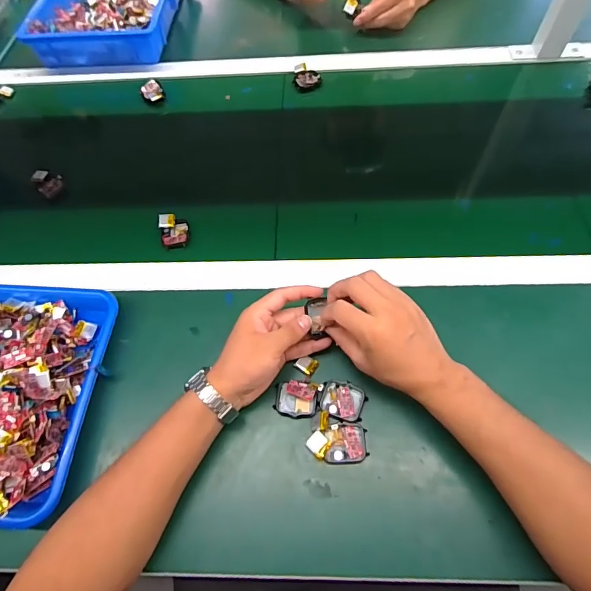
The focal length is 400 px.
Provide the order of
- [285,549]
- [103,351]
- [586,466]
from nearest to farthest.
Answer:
[586,466]
[285,549]
[103,351]

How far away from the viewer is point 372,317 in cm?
35.6

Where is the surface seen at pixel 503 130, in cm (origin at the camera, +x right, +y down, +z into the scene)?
(41.7, -33.2, 80.0)

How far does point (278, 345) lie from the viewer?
1.278 feet

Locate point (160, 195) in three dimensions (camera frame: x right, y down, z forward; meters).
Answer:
(-0.244, -0.180, 0.718)

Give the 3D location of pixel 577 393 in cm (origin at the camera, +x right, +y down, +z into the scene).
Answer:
(31.0, 10.7, 43.7)

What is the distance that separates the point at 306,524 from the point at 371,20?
783 millimetres

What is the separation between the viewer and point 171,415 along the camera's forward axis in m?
0.37

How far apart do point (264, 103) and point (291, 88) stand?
5.5cm

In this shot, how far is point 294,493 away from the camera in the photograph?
0.39 metres

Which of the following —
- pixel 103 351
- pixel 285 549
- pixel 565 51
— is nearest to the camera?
pixel 285 549

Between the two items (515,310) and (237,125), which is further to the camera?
(237,125)

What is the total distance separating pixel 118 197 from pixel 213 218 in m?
0.24

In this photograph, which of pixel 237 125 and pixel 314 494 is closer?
pixel 314 494

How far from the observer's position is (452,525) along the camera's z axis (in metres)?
0.37

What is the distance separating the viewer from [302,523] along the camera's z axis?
38.3 cm

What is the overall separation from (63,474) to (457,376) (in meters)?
0.39

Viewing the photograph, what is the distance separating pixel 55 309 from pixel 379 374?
1.244 ft

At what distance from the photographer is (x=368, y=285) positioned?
372 mm

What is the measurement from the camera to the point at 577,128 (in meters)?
0.74

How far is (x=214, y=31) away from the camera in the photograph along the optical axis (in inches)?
37.27

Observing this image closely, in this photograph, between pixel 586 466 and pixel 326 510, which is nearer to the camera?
pixel 586 466

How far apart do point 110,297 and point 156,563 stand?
27.9 centimetres
